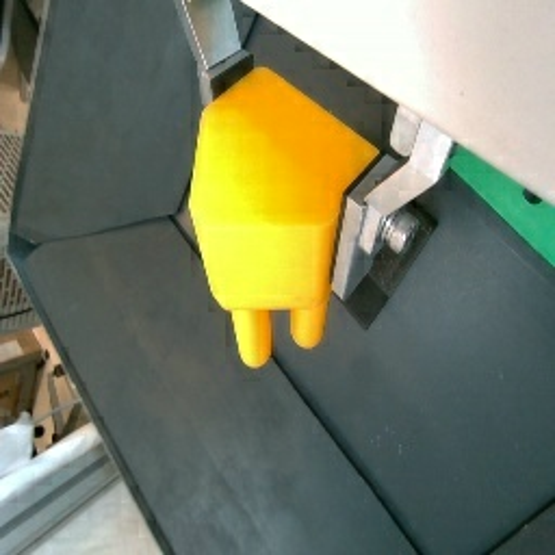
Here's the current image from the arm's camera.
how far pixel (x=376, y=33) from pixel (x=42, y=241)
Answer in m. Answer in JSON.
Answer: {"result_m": 0.572}
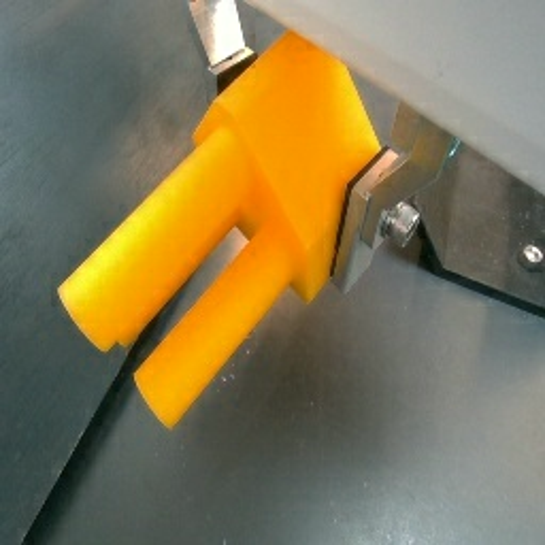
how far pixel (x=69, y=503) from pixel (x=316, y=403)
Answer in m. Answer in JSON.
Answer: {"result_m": 0.125}
